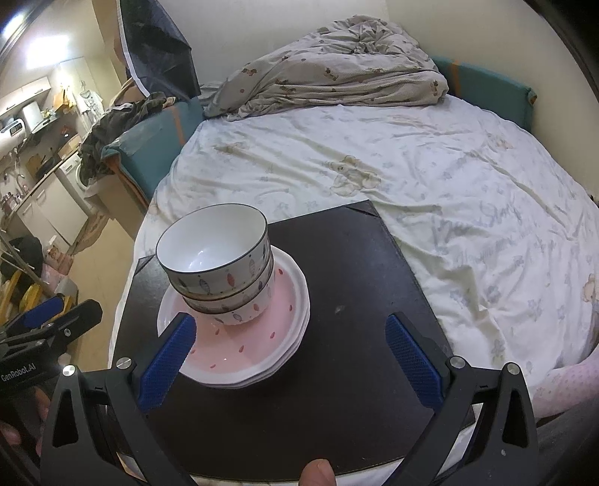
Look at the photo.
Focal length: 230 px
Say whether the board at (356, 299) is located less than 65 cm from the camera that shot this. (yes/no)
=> yes
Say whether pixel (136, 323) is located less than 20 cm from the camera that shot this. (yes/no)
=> no
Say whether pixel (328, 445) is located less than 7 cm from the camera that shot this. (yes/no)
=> no
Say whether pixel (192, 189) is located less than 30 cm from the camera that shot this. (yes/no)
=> no
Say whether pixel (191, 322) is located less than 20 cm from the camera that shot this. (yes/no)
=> yes
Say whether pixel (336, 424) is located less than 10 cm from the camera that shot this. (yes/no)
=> no
